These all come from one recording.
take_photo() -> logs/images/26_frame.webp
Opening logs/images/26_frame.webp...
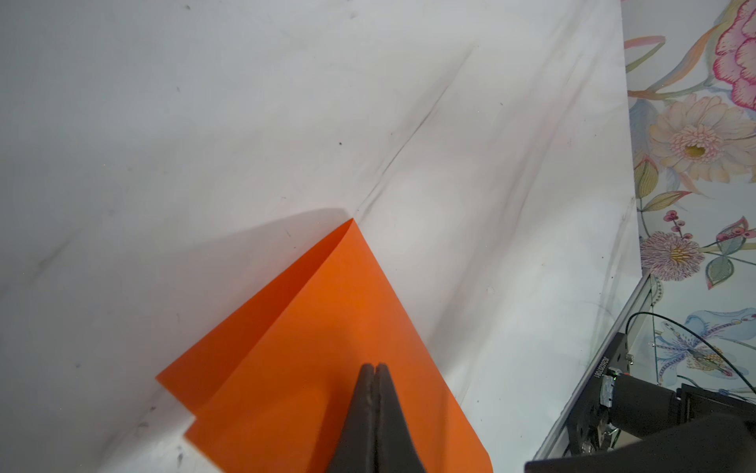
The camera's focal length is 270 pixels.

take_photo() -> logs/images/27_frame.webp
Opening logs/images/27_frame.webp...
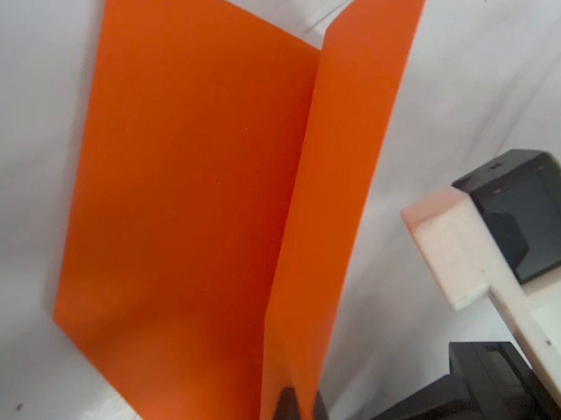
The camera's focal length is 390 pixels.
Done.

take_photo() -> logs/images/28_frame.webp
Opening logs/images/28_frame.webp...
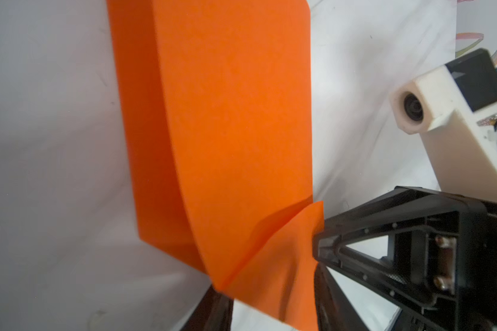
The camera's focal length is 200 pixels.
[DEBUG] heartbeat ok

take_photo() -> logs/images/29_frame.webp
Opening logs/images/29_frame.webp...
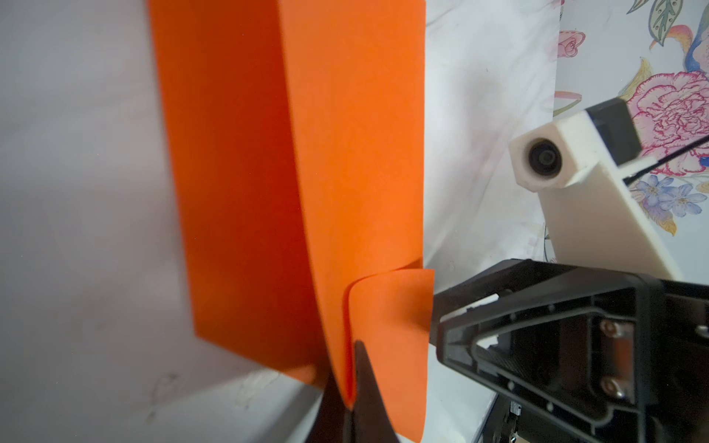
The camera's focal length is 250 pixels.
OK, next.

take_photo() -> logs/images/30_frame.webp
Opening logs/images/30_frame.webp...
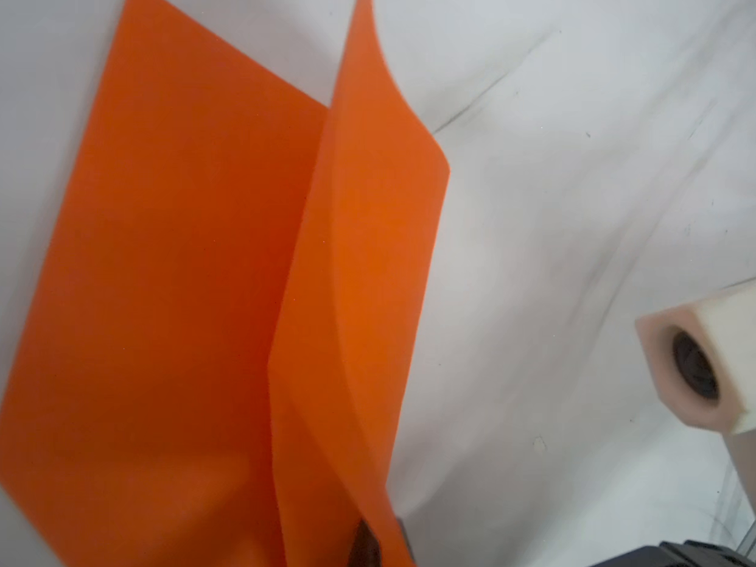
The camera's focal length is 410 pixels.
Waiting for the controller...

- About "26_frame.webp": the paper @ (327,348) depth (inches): 4.4
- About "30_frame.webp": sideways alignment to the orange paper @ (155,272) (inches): 1.9 to the left
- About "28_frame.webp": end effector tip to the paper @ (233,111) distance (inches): 2.9
